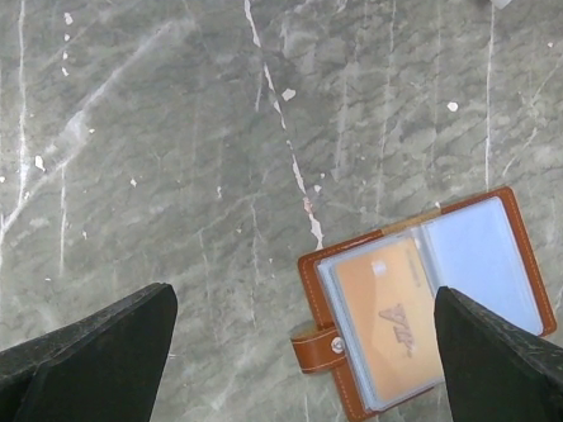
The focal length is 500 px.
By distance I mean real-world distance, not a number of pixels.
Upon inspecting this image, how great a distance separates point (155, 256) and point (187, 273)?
2.0cm

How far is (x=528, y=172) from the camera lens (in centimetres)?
33.4

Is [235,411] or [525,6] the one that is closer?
[235,411]

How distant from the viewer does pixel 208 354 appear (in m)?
0.280

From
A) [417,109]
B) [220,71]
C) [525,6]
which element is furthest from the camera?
[525,6]

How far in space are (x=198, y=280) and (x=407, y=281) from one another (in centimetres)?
12.4

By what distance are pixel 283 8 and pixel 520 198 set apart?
201 mm

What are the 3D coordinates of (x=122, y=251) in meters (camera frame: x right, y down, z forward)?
(-0.087, 0.023, 0.280)

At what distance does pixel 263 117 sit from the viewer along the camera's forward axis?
30.4cm

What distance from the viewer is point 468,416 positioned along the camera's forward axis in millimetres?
111

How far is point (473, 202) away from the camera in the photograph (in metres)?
0.315

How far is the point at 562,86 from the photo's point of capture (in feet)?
1.145

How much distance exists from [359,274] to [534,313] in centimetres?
12.4

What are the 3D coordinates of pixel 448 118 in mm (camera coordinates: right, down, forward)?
(112, -62, 328)

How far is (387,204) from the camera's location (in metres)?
0.312

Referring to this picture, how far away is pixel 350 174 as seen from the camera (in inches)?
12.20

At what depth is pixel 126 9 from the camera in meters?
0.298

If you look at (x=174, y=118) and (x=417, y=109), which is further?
(x=417, y=109)

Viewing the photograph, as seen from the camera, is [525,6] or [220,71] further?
[525,6]

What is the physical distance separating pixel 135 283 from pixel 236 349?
6.7 cm

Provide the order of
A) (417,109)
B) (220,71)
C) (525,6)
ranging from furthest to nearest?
1. (525,6)
2. (417,109)
3. (220,71)

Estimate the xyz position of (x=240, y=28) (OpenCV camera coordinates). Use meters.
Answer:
(-0.024, -0.110, 0.309)

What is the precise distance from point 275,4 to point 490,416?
28.1 cm
